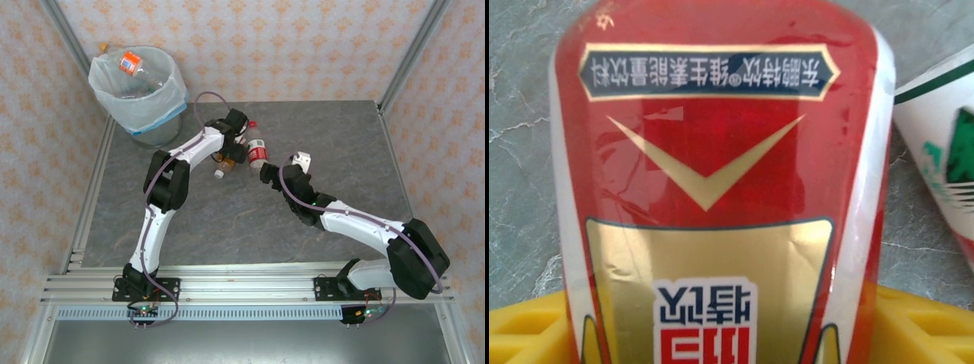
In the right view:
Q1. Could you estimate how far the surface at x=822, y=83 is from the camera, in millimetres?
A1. Somewhere near 45 mm.

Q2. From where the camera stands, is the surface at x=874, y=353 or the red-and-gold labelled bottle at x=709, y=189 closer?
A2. That would be the red-and-gold labelled bottle at x=709, y=189.

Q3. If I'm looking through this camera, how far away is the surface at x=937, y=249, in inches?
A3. Looks like 4.1 in.

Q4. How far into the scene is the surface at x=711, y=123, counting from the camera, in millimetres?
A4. It's about 45 mm away.

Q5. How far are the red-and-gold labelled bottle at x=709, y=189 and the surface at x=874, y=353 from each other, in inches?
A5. Roughly 2.3 in.

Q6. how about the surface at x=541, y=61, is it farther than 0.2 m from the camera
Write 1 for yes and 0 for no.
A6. 0

